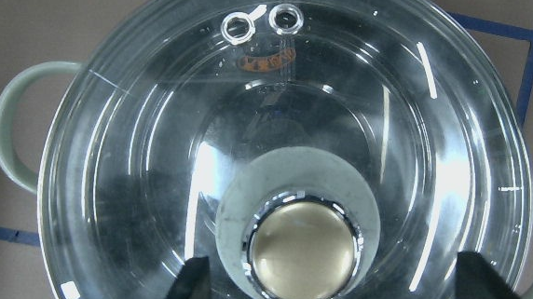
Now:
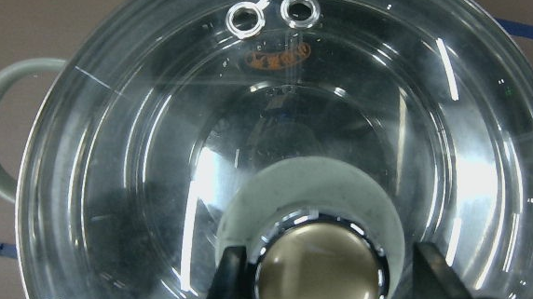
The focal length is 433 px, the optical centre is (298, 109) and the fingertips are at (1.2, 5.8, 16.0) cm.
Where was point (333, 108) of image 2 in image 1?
[321, 104]
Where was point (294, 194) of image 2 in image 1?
[283, 179]
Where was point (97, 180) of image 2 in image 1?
[107, 170]
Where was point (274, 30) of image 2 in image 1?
[266, 33]
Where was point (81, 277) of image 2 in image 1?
[94, 257]
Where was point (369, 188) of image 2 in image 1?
[348, 174]
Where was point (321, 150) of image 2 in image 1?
[311, 142]
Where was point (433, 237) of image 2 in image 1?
[415, 219]
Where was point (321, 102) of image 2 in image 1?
[311, 99]
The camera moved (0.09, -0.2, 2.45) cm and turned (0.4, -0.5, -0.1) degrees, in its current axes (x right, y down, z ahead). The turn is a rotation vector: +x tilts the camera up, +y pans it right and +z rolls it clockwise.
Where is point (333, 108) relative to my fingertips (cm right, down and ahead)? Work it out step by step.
Match in image 1: (321, 104)
Lens distortion: small
With the camera's turn undone = (321, 104) rotated by (-0.4, 0.5, 0.1) degrees = (325, 107)
Disparity in x = 325 − 333 = -8 px, too small to triangulate
Estimated depth ≈ 21.4 cm
Right of the camera = (x − centre x) × depth ÷ focal length = (333 − 298) × 21.4 ÷ 433 = 1.7 cm
Down from the camera = (y − centre y) × depth ÷ focal length = (108 − 109) × 21.4 ÷ 433 = 0.0 cm
Offset = (right, down, depth) − fingertips = (1.7, 0.0, 21.4) − (1.2, 5.8, 16.0) = (0.5, -5.8, 5.4) cm
Between the fingers? no
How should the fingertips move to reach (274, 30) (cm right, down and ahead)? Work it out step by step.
Match in image 1: (266, 33)
Lens distortion: small
With the camera's turn undone = (266, 33) rotated by (-0.4, 0.5, 0.1) degrees = (270, 36)
Disparity in y = 36 − 30 = 6 px, too small to triangulate
Estimated depth ≈ 19.6 cm
Right of the camera = (x − centre x) × depth ÷ focal length = (274 − 298) × 19.6 ÷ 433 = -1.1 cm
Down from the camera = (y − centre y) × depth ÷ focal length = (30 − 109) × 19.6 ÷ 433 = -3.6 cm
Offset = (right, down, depth) − fingertips = (-1.1, -3.6, 19.6) − (1.2, 5.8, 16.0) = (-2.3, -9.4, 3.6) cm
Between the fingers? no
